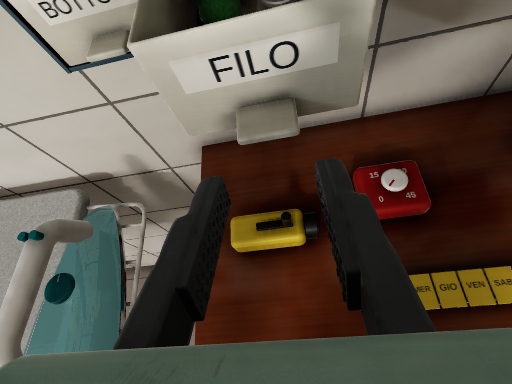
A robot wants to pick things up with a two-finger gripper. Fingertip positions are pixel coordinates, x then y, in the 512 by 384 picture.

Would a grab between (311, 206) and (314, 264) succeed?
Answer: No

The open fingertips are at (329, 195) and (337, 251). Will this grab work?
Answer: No

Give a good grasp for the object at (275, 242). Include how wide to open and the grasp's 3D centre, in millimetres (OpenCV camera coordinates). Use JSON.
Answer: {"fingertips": [[265, 208], [273, 257]], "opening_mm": 79, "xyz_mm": [20, 60, 415]}

